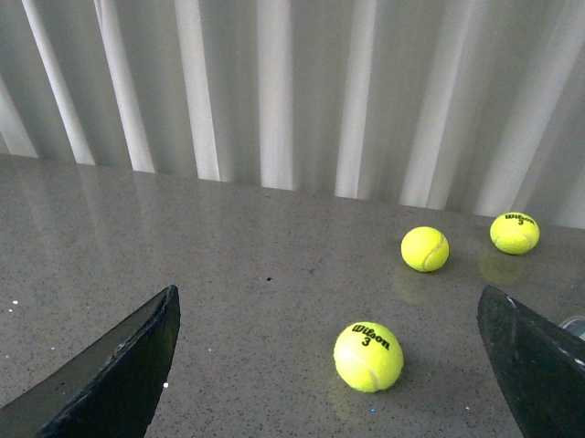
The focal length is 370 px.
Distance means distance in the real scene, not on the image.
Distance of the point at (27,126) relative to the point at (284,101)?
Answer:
about 62 cm
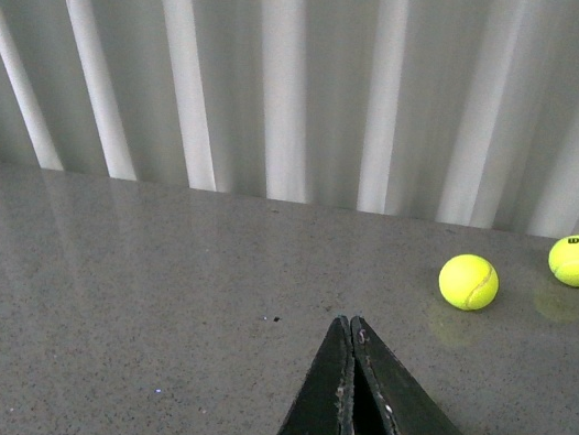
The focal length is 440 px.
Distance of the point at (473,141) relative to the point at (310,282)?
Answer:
about 31 cm
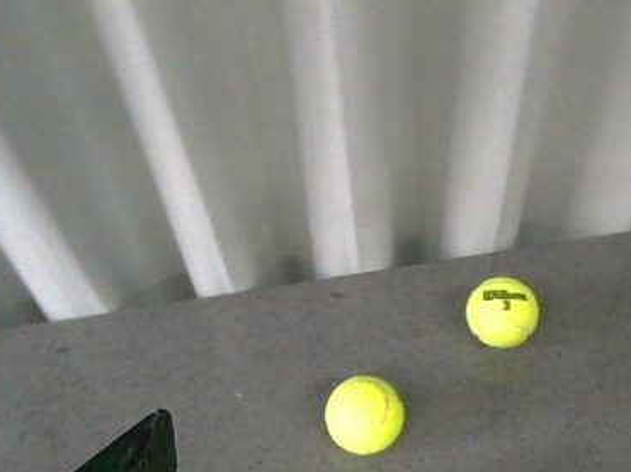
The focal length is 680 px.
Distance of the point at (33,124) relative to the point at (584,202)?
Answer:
about 55 cm
